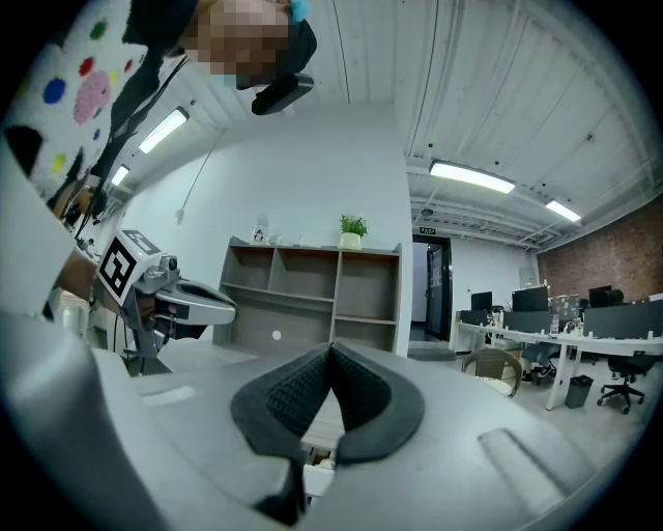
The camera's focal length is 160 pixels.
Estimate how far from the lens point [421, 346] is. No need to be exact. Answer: That's 2.96 m.
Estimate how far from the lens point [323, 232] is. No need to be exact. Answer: That's 0.84 m.
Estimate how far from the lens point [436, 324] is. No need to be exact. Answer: That's 3.30 m.
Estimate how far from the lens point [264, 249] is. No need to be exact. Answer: That's 0.78 m.
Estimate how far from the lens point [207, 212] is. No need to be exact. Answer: That's 1.08 m.
